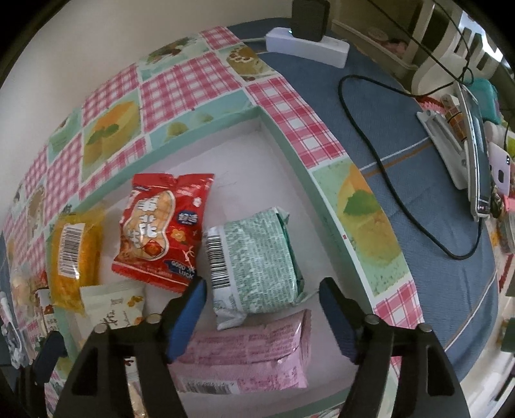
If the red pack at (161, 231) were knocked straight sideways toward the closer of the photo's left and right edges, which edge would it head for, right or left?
left
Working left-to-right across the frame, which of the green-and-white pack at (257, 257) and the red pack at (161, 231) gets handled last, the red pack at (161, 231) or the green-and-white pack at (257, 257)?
the green-and-white pack
